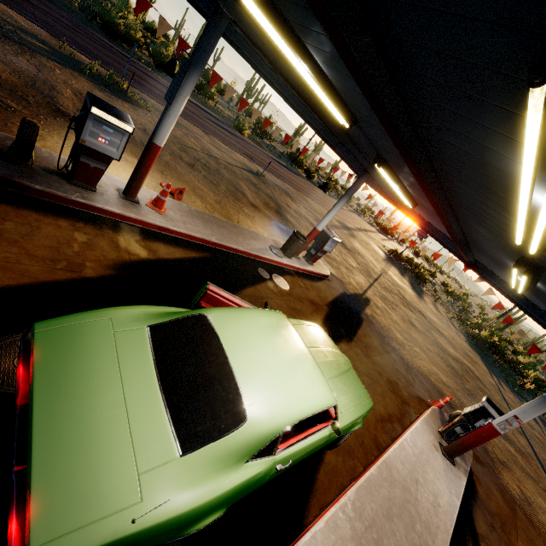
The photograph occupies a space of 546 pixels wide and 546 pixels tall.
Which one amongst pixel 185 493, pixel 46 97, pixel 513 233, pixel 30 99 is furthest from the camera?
pixel 46 97

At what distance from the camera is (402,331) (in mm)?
13664

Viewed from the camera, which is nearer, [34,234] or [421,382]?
[34,234]

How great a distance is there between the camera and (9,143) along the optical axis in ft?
15.8

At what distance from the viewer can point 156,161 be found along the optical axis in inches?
350

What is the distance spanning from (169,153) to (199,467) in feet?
34.4

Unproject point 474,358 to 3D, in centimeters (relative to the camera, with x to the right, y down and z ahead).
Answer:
(1528, 649, 2067)

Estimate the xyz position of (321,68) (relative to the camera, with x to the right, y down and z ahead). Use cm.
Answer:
(72, -307, 410)

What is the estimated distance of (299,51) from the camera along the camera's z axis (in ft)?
12.5

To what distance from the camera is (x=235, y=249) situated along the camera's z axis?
25.6ft

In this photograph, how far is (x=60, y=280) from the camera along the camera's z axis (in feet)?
12.3

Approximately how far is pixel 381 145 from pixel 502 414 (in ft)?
23.8

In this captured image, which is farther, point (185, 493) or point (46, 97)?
point (46, 97)

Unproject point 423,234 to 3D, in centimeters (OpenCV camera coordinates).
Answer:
(1812, -467, 3284)

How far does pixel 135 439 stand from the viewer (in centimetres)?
202

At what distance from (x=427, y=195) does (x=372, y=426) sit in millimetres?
4985

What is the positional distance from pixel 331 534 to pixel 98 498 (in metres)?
3.07

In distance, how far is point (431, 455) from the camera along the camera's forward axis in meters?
6.34

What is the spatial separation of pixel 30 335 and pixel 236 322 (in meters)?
1.88

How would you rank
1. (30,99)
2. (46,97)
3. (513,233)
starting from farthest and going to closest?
1. (46,97)
2. (30,99)
3. (513,233)

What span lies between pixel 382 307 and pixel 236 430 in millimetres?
13683

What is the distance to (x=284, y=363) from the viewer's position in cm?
309

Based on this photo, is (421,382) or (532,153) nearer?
(532,153)
